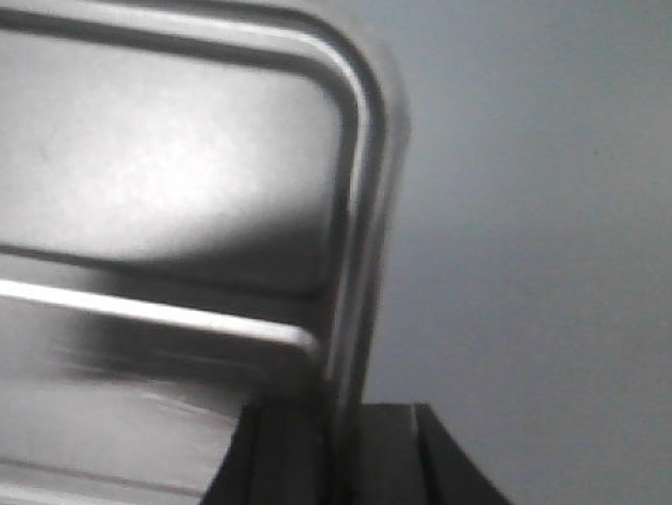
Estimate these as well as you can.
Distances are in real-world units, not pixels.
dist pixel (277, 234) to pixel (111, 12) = 43 mm
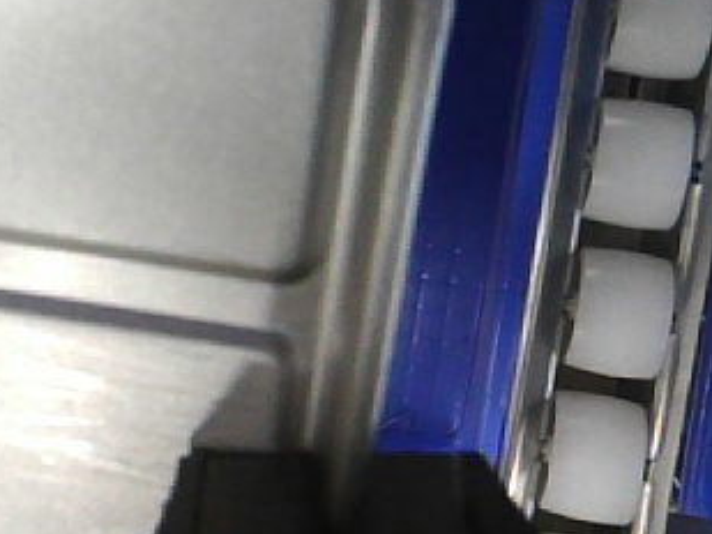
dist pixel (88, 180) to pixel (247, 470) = 34 mm
